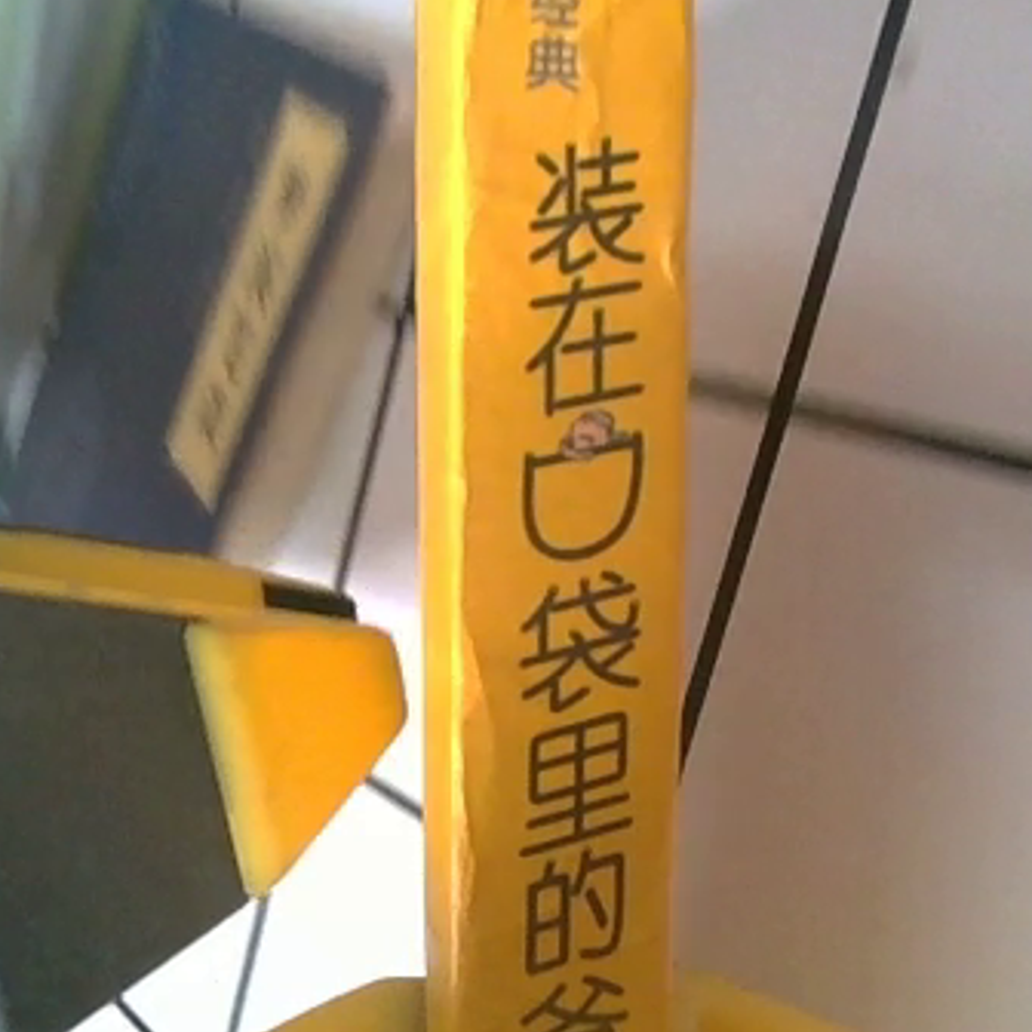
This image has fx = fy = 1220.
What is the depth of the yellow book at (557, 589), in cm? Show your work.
Actual span: about 1.5 cm
Endpoints: (419, 589), (683, 589)
Span in pixels = 683 - 419 = 264 px
Depth = focal length * actual span / span in pixels = 1220 * 1.5 / 264 = 6.9 cm
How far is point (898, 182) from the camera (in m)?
0.191
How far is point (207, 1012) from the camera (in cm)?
30.9
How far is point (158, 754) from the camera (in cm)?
14.0
